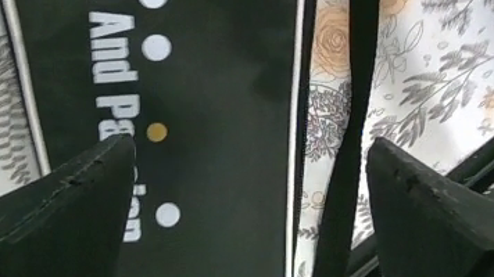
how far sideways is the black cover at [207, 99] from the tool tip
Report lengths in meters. left: 0.021 meters
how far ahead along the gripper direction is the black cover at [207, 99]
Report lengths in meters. 0.076 meters
